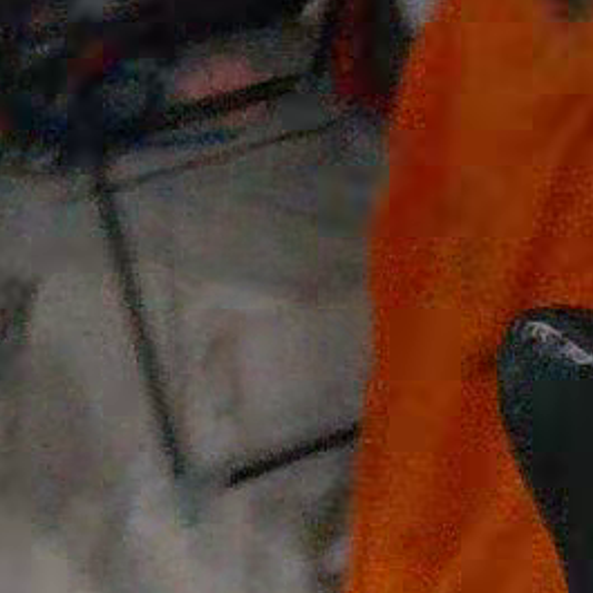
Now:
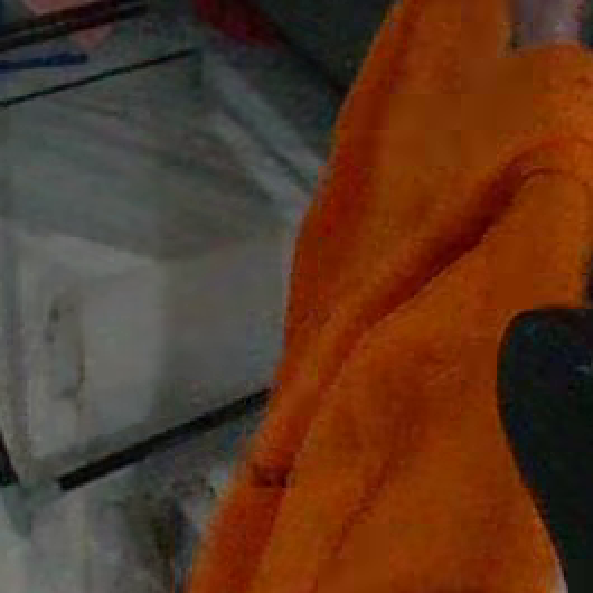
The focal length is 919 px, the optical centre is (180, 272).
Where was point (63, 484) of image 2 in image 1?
[226, 484]
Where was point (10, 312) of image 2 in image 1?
[175, 343]
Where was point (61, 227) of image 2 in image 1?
[219, 273]
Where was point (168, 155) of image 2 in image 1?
[313, 213]
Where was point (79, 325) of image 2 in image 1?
[236, 355]
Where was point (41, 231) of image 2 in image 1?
[201, 277]
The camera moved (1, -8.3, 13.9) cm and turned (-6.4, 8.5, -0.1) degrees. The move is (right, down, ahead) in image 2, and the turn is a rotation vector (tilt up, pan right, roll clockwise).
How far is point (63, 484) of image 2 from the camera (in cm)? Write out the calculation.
Same point in image 1: (226, 484)
Lens distortion: small
Without the rotation = (226, 484) rotated by (6.4, -8.5, 0.1) degrees = (89, 379)
Disparity in y = 379 - 484 = -105 px
Pixels from centre = 379 - 272 = 107 px
Depth = (focal length * move down - pixels from centre * move ahead) / disparity = (919 * (-8.3) - 107 * 13.9) / (-105) = (-7627.7 - 1487.3) / (-105) = -9115 / (-105) = 86.8 cm
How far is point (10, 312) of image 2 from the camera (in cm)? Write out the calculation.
Same point in image 1: (175, 343)
Lens distortion: small
Without the rotation = (175, 343) rotated by (6.4, -8.5, 0.1) degrees = (38, 240)
Disparity in y = 240 - 312 = -72 px
Pixels from centre = 240 - 272 = -32 px
Depth = (focal length * move down - pixels from centre * move ahead) / disparity = (919 * (-8.3) - (-32) * 13.9) / (-72) = (-7627.7 - (-444.8)) / (-72) = -7182.9 / (-72) = 99.8 cm
